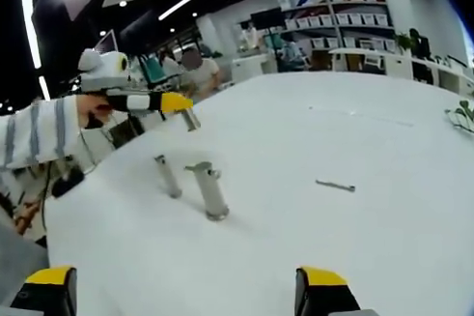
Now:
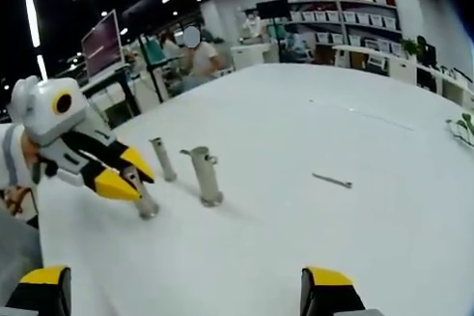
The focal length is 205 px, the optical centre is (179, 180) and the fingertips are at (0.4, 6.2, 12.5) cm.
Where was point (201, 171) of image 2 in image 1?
[205, 186]
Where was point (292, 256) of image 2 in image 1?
[295, 262]
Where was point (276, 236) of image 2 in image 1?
[280, 244]
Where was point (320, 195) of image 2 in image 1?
[322, 201]
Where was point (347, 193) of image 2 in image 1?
[350, 197]
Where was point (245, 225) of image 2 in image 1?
[249, 236]
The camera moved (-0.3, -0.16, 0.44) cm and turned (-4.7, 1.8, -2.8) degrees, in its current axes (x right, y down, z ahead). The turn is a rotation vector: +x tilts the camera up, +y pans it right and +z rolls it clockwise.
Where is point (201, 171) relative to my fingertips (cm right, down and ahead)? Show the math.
In image 1: (205, 186)
Lens distortion: small
Without the rotation = (205, 186) rotated by (4.7, -1.8, 2.8) degrees = (199, 170)
Disparity in x = 199 − 201 = -2 px, too small to triangulate
Depth ≈ 20.0 cm
Right of the camera = (x − centre x) × depth / focal length = (201 − 179) × 20.0 / 205 = 2.1 cm
Down from the camera = (y − centre y) × depth / focal length = (171 − 180) × 20.0 / 205 = -0.9 cm
Offset = (right, down, depth) − fingertips = (2.1, -0.9, 20.0) − (0.4, 6.2, 12.5) = (1.7, -7.1, 7.5) cm
Would the fingertips close on that exact spot? no
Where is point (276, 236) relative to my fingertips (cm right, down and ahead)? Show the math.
In image 1: (280, 244)
Lens distortion: too large to triangulate
Depth ≈ 16.4 cm
Right of the camera ≈ 8.7 cm
Down from the camera ≈ 5.0 cm
Offset = (right, down, depth) − fingertips = (8.7, 5.0, 16.4) − (0.4, 6.2, 12.5) = (8.3, -1.2, 3.9) cm
Would the fingertips close on that exact spot? no
